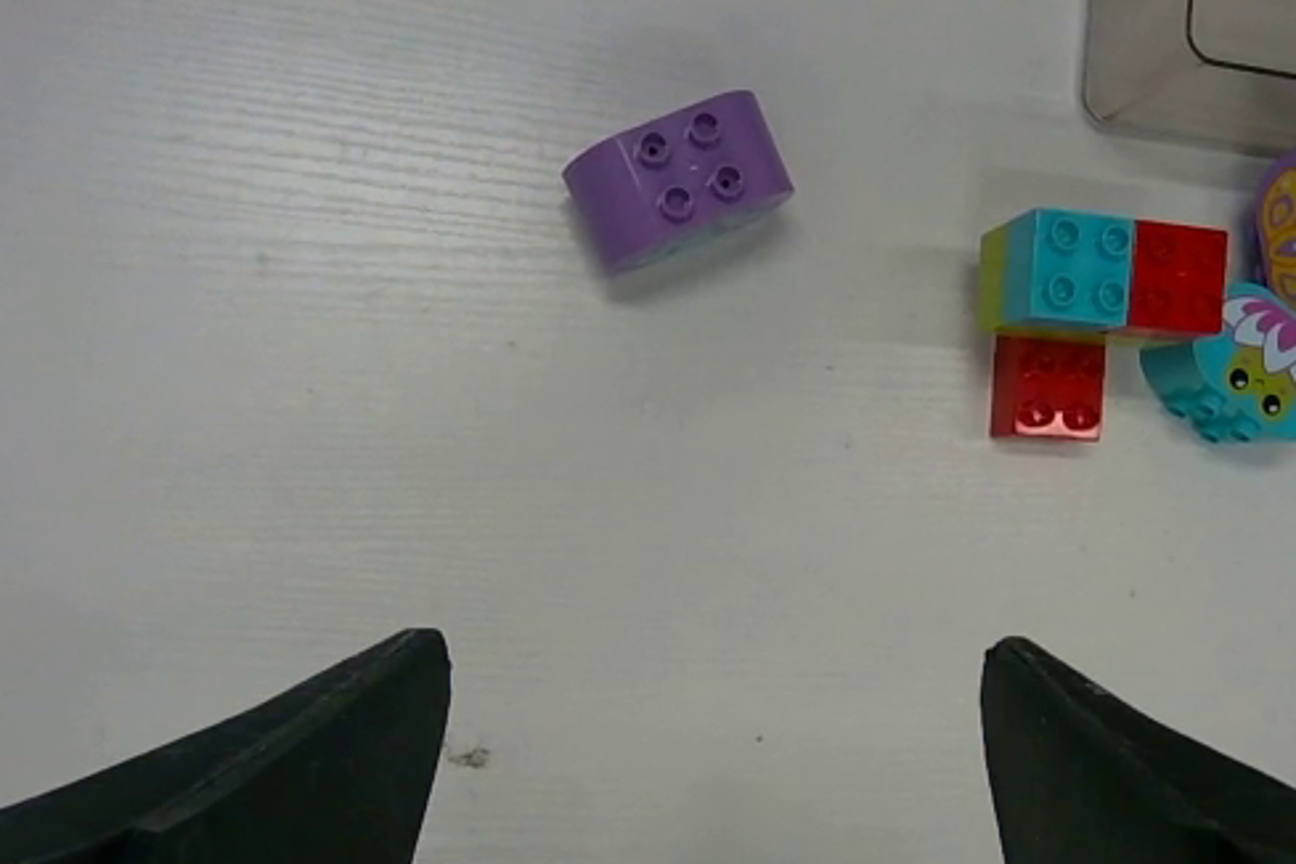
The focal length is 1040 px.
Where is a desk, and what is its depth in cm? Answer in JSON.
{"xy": [308, 417], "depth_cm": 31.2}
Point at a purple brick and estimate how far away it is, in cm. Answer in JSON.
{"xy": [679, 176], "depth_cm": 29.0}
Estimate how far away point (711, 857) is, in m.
0.345
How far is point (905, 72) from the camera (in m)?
0.343
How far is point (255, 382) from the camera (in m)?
0.308
